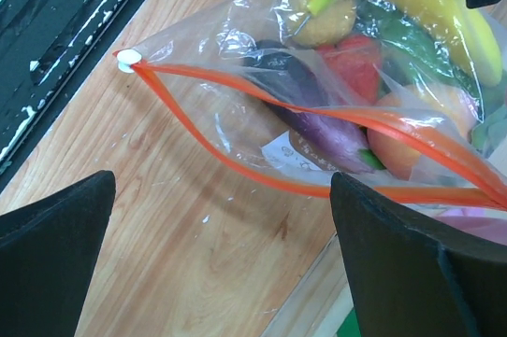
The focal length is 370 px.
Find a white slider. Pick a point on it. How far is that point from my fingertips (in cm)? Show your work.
Where the fingertips would meet: pixel (221, 181), depth ≈ 14.9 cm
White slider: pixel (129, 58), depth ≈ 24.0 cm
Forward = object depth − fingertip depth = 24.0 − 14.9 = 9.1 cm
Right of the fingertips ≈ -6.4 cm
Down from the fingertips ≈ -6.9 cm
Straight-line distance = √(forward² + right² + down²) = √(9.1² + (-6.4)² + (-6.9)²) = 13.1 cm
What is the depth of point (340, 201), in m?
0.137
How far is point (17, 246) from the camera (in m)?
0.084
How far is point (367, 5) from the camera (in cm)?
26.2
